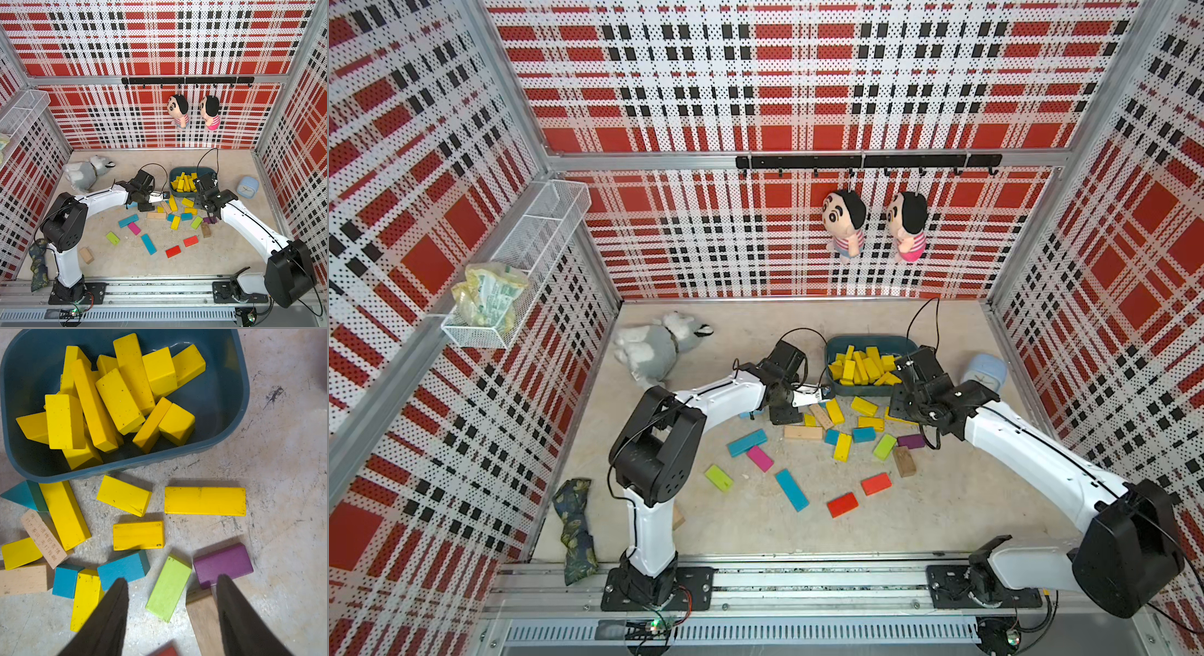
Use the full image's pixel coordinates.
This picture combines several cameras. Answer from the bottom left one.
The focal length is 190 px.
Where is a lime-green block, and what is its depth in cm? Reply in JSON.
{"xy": [169, 588], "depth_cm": 21.0}
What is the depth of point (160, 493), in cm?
23.7
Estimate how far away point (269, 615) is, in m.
0.21
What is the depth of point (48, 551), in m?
0.23
